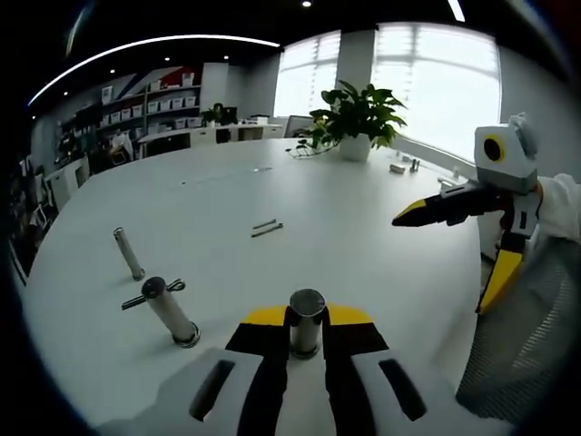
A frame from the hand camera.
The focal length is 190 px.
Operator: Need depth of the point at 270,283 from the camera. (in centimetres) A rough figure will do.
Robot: I'd say 19 cm.
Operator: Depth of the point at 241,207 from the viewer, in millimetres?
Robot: Around 322 mm.
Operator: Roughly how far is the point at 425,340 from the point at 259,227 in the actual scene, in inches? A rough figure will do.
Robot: About 10 in.
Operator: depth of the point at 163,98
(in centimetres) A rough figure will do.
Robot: About 311 cm.
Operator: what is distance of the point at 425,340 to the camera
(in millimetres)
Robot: 133 mm from the camera.
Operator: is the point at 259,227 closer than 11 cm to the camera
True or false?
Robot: False.
